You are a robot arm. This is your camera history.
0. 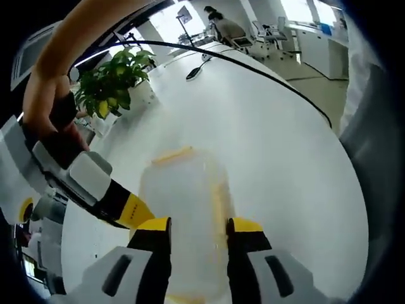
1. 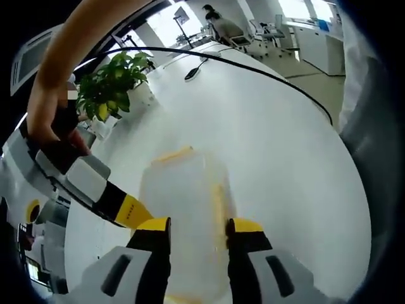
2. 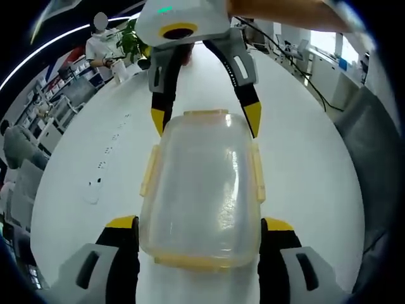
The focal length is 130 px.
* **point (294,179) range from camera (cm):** 18
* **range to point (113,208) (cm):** 20
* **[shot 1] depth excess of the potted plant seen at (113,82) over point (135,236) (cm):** 29
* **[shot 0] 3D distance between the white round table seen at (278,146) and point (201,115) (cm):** 20
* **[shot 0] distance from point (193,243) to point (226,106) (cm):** 30
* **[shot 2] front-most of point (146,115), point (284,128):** point (284,128)
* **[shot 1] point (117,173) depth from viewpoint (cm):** 37
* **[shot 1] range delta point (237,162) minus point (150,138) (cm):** -17
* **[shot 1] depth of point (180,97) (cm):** 46
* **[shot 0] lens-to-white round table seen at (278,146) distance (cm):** 20
